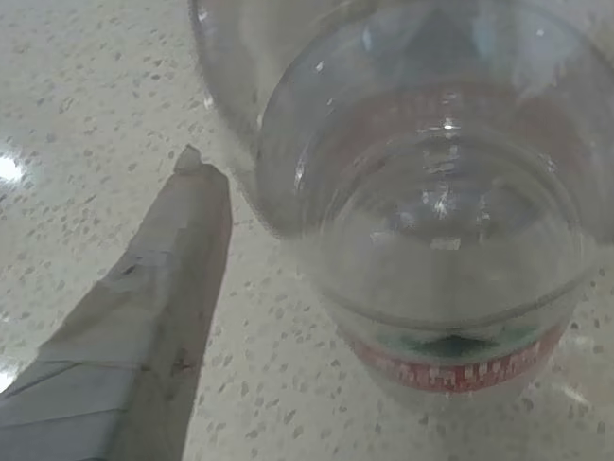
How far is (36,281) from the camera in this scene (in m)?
0.23

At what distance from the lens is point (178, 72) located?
0.26 meters

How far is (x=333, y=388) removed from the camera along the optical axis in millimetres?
190

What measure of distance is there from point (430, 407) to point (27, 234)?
0.16m

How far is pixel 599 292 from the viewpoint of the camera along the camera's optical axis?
183mm

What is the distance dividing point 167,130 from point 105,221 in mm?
42

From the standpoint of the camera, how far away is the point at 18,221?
0.24 meters

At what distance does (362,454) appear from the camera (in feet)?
0.59

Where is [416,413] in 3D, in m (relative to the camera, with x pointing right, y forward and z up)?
(0.034, 0.182, -0.055)

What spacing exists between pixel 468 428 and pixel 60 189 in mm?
172

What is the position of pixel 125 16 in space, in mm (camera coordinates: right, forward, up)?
(-76, 272, 92)

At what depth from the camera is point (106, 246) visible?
230 millimetres

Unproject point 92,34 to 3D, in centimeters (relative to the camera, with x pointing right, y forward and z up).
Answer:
(-9.0, 27.1, 8.3)

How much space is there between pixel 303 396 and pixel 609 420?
3.63 inches

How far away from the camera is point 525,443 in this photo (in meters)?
0.17

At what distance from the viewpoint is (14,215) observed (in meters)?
0.24
